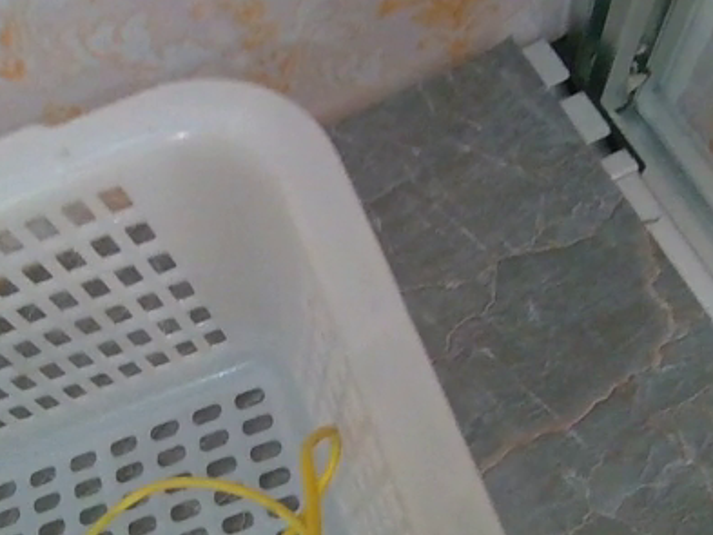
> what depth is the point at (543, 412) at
9.0 in.
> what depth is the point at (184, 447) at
9.2 in.
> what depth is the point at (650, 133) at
12.6 in.
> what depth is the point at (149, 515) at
8.9 in.
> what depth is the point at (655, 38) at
11.3 in.
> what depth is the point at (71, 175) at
6.5 in.
